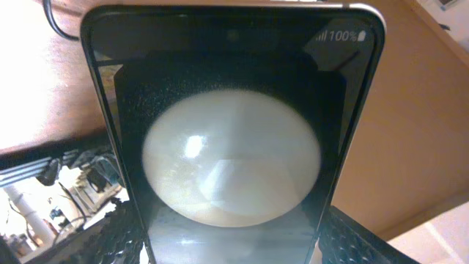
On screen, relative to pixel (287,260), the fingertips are higher.
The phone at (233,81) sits 0.057 meters from the gripper's fingertips.
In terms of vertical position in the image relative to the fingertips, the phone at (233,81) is further up.
